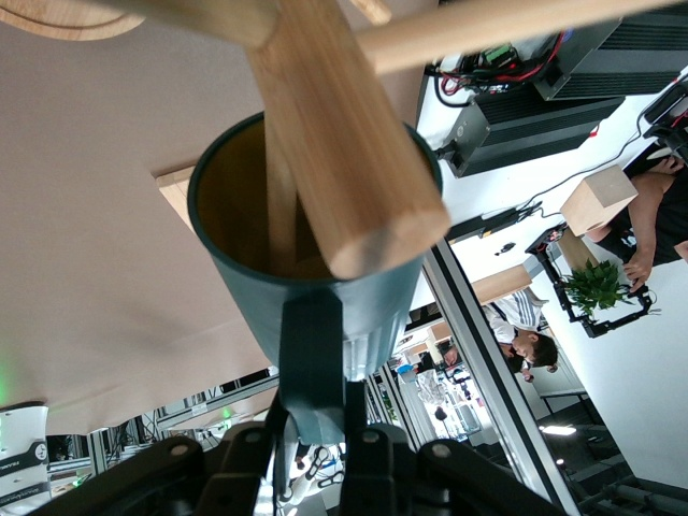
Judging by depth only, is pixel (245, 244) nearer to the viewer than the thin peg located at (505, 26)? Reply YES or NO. NO
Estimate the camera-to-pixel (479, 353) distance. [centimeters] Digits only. 52.9
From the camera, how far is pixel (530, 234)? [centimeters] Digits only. 139.7
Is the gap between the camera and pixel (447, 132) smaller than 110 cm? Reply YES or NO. YES
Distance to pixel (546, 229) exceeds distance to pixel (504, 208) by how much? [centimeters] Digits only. 37.3
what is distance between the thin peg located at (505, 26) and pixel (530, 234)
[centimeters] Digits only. 144.0
